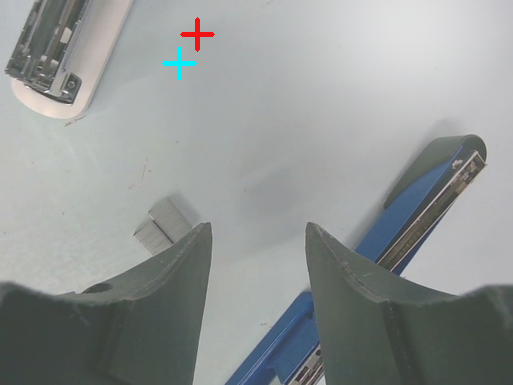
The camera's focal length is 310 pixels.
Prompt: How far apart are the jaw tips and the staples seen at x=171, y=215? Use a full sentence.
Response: The gap from the gripper tips to the staples seen at x=171, y=215 is around 50mm.

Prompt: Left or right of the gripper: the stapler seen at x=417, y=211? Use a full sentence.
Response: In this image, the stapler seen at x=417, y=211 sits on the gripper's right.

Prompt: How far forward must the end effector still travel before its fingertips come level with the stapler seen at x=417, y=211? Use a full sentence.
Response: The gripper's remaining advance to be level with the stapler seen at x=417, y=211 is 26mm.

